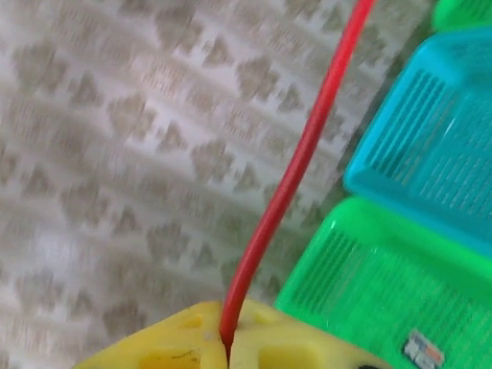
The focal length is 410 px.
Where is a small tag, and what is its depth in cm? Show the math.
Position in the image: (419, 349)
Edge pixels: (414, 362), (432, 343)
Size in pixels = sqrt((432 - 414)^2 + (362 - 343)^2) = 26 px
Actual size: about 3.3 cm
Distance from the camera = focal length * actual size / size in pixels = 410 * 3.3 / 26 = 52.0 cm
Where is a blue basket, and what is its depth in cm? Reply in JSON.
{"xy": [453, 154], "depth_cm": 59.8}
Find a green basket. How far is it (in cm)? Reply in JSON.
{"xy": [461, 324], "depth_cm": 47.3}
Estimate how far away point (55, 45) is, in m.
0.532
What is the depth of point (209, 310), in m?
0.085
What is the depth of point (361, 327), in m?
0.595
